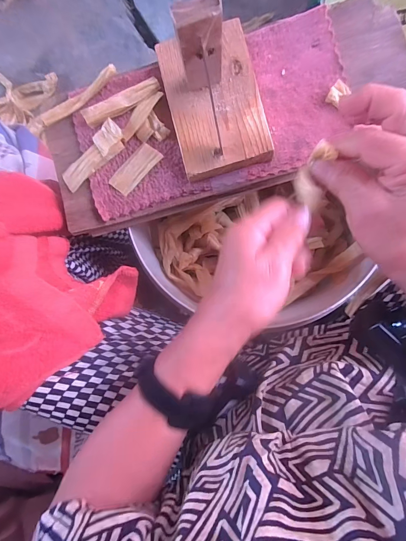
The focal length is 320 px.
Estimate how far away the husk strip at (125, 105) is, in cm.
34.0
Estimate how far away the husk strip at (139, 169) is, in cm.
34.0
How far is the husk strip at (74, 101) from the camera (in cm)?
34.5
